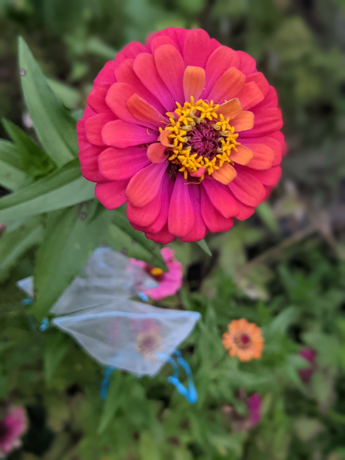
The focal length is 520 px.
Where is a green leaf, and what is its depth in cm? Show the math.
Location: (46, 110)
Edges: (19, 38), (67, 161)
Span in pixels = sqrt((67 - 19)^2 + (161 - 38)^2) = 132 px
Actual span: about 5.8 cm
Depth = focal length * actual span / span in pixels = 520 * 5.8 / 132 = 22.8 cm
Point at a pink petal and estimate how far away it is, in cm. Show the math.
Location: (180, 209)
Edges: (180, 174), (180, 236)
Span in pixels = 236 - 174 = 62 px
Actual span: about 2.5 cm
Depth = focal length * actual span / span in pixels = 520 * 2.5 / 62 = 21.0 cm
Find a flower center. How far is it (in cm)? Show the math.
Location: (198, 138)
Edges: (192, 96), (201, 180)
Span in pixels = sqrt((201 - 192)^2 + (180 - 96)^2) = 84 px
Actual span: about 3.6 cm
Depth = focal length * actual span / span in pixels = 520 * 3.6 / 84 = 22.3 cm
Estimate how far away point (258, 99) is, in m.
0.212
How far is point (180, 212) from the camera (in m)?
0.210
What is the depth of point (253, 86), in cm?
21.1
